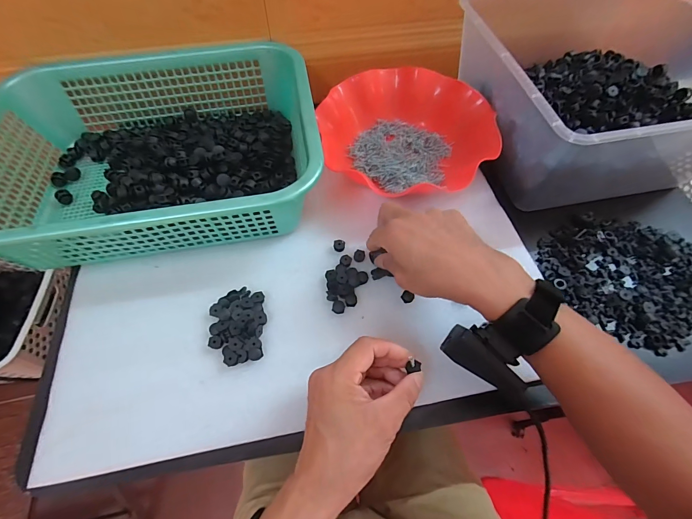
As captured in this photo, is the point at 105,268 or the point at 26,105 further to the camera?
the point at 26,105

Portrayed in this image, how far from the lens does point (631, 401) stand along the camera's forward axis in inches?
9.60

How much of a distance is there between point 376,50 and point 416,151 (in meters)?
0.177

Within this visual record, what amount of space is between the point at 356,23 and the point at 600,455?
56.5cm

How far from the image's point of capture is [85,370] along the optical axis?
0.342 metres

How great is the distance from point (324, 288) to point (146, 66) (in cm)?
39.7

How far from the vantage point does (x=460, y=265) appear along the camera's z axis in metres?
0.286

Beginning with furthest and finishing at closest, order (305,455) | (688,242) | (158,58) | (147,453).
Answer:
(158,58)
(688,242)
(147,453)
(305,455)

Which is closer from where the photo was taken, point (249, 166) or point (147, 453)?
point (147, 453)

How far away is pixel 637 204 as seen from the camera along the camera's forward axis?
1.437 ft

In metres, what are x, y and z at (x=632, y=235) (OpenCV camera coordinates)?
(0.351, -0.029, 0.423)

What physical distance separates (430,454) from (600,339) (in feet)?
0.982

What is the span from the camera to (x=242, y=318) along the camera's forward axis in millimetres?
359

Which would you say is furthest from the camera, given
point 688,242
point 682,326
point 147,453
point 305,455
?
point 688,242

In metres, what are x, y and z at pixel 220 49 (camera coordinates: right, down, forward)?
(-0.173, -0.291, 0.480)

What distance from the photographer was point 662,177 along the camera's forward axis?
44.1cm

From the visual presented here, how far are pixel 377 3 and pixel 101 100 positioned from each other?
41.4 cm

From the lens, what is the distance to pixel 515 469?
37.80 inches

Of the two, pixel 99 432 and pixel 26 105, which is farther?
pixel 26 105

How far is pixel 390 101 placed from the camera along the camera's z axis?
0.501m

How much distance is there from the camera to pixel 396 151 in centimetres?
48.2

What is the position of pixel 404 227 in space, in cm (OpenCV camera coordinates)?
(5.3, -2.9, 31.4)

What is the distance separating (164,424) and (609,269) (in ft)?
1.670
